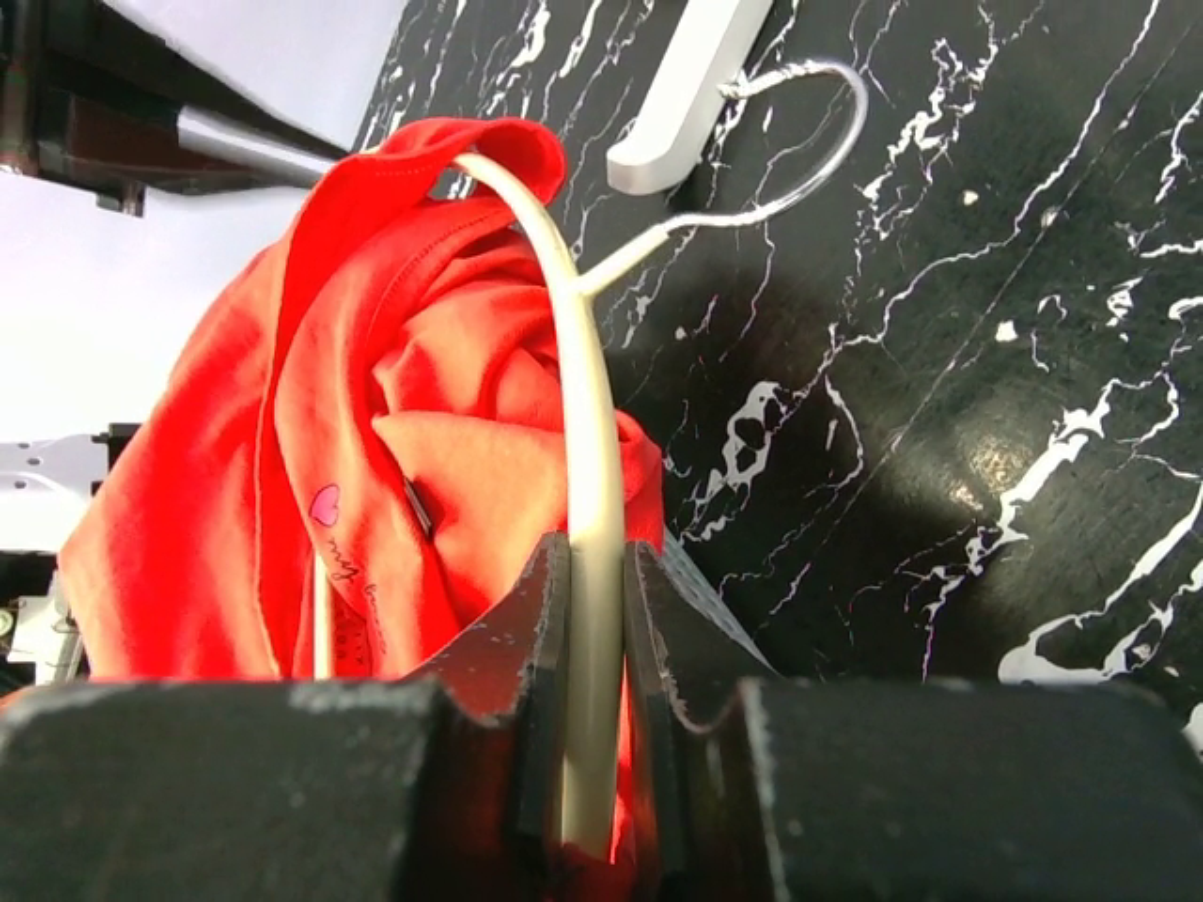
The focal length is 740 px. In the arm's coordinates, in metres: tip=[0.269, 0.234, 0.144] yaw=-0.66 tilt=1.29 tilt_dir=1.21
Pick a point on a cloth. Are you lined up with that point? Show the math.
Cloth: pixel (378, 356)
Where the gripper would land if lowered vertically: (896, 598)
Error right in the picture ≈ -0.087 m
Error up in the picture ≈ 0.070 m
Picture right, in the arm's axes = (cos(yaw), sin(yaw)) = (cos(-0.66), sin(-0.66)) = (0.790, -0.613)
Picture up, in the arm's axes = (-sin(yaw), cos(yaw)) = (0.613, 0.790)
Move = error right × picture right + error up × picture up = -0.087 × (0.790, -0.613) + 0.070 × (0.613, 0.790) = (-0.026, 0.109) m
Target = tip + move = (0.269, 0.234) + (-0.026, 0.109) = (0.243, 0.343) m
Distance to move = √((-0.026)² + 0.109²) = 0.112 m
Lined up (within 0.02 m)? 0.112 ≥ 0.02, so no
